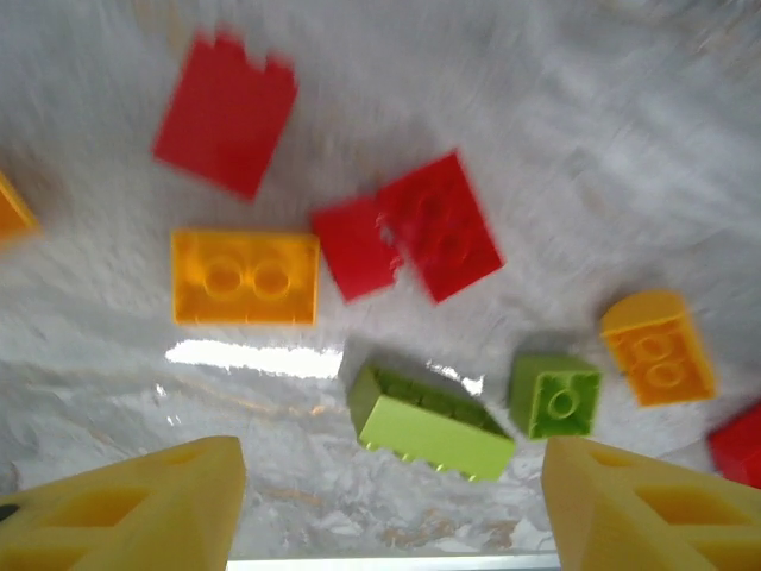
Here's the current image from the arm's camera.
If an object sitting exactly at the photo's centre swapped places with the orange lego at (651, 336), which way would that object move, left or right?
Right.

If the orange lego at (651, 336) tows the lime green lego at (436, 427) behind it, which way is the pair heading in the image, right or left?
Right.

